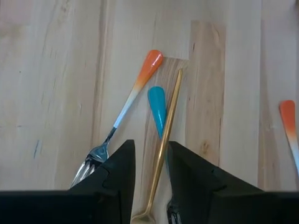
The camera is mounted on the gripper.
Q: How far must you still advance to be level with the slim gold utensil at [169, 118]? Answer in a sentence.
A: The forward distance from the fingertips along the gripper's pointing direction to the slim gold utensil at [169, 118] is 10.5 centimetres.
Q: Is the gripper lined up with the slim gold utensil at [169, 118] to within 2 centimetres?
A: No
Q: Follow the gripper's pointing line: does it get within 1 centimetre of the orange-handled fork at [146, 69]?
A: No
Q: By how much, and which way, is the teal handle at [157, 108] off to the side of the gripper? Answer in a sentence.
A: The left/right displacement of the teal handle at [157, 108] relative to the tool tip is 1.5 centimetres right.
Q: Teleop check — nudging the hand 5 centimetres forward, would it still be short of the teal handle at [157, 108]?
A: Yes
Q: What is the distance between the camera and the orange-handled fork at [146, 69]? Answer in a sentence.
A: The z-distance from the camera to the orange-handled fork at [146, 69] is 22.0 centimetres.
